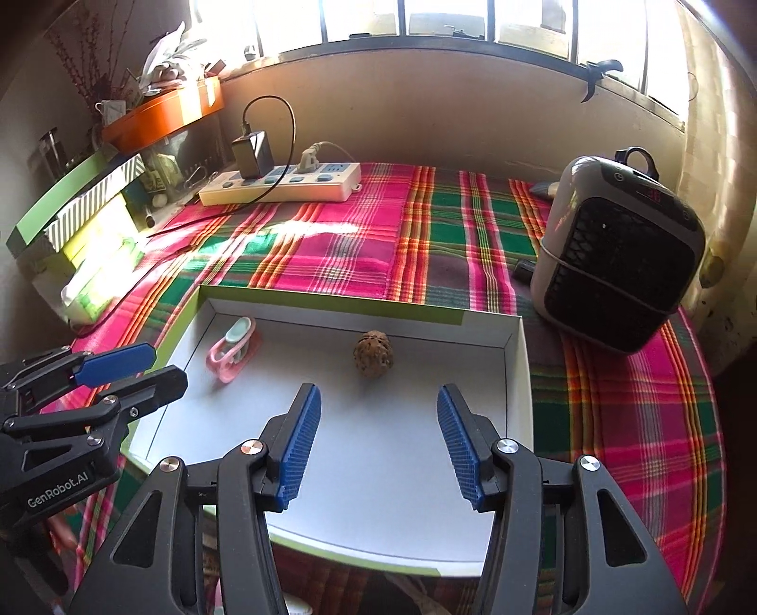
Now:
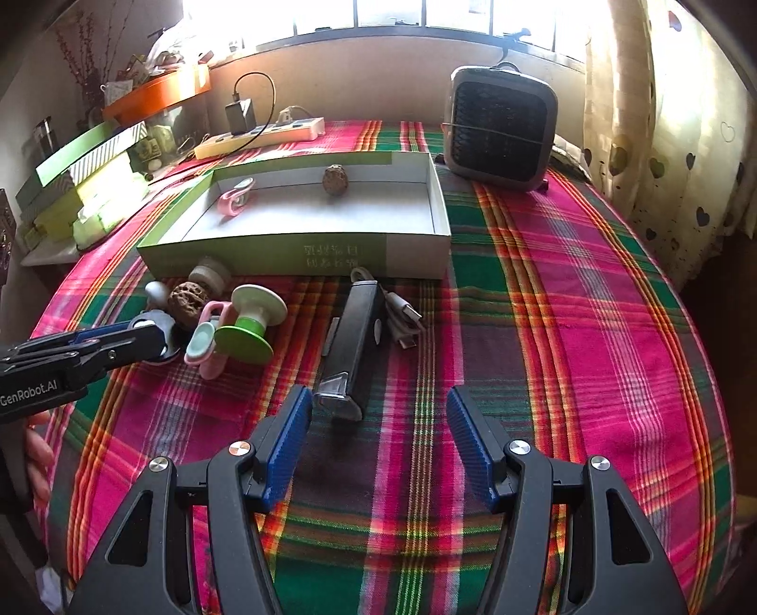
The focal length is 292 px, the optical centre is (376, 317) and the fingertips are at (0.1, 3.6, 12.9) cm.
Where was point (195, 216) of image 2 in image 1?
[182, 360]
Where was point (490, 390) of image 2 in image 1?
out of view
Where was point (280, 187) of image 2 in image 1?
[298, 327]
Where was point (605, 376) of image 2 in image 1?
out of view
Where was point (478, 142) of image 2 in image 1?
[588, 292]
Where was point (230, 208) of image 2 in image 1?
[223, 372]
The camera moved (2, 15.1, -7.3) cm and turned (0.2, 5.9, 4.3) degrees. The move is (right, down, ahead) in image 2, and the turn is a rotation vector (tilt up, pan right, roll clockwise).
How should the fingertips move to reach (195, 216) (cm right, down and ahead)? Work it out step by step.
Match in image 1: (182, 360)
Lens distortion: too large to triangulate
Depth ≈ 24.3 cm
Right of the camera ≈ -18.5 cm
Down from the camera ≈ -10.3 cm
Offset = (right, down, depth) − fingertips = (-18.5, -10.3, 24.3) − (0.1, 3.6, 12.9) = (-18.6, -13.9, 11.4) cm
Between the fingers? no
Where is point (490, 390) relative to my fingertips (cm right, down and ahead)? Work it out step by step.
Match in image 1: out of view, so can't triangulate
Depth ≈ 13.5 cm
Right of the camera ≈ 5.7 cm
Down from the camera ≈ 3.7 cm
Offset = (right, down, depth) − fingertips = (5.7, 3.7, 13.5) − (0.1, 3.6, 12.9) = (5.6, 0.1, 0.6) cm
Between the fingers? no
